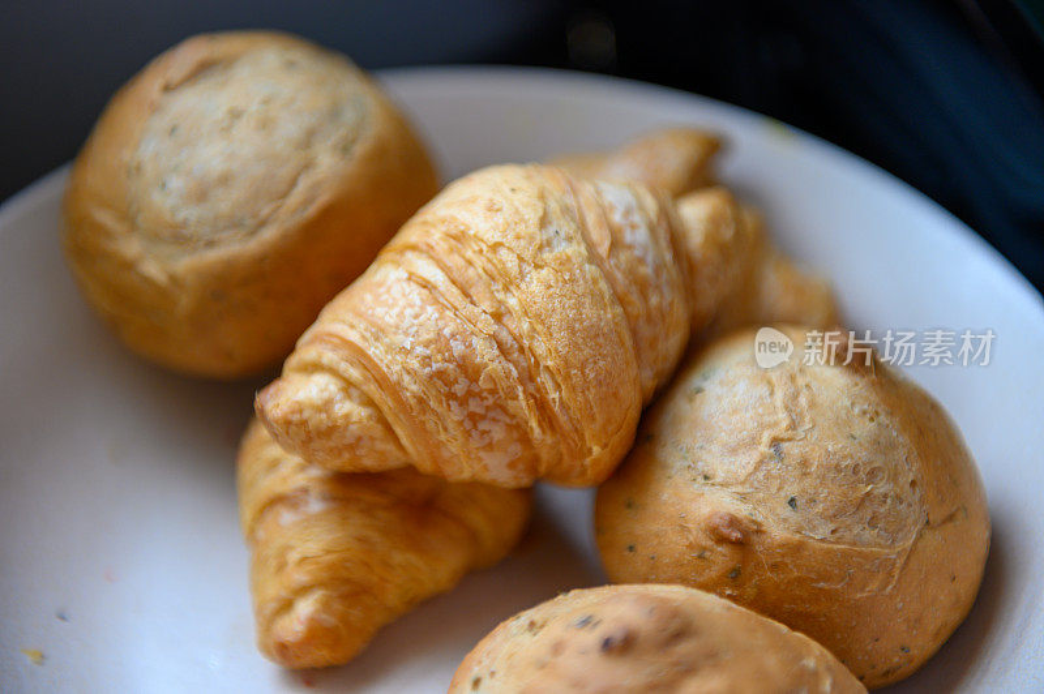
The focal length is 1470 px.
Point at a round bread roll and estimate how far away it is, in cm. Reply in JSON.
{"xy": [236, 198], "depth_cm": 29.6}
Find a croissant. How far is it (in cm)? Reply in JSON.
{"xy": [495, 334], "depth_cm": 26.4}
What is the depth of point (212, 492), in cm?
31.8
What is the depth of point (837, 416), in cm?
26.8
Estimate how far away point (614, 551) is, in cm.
27.7
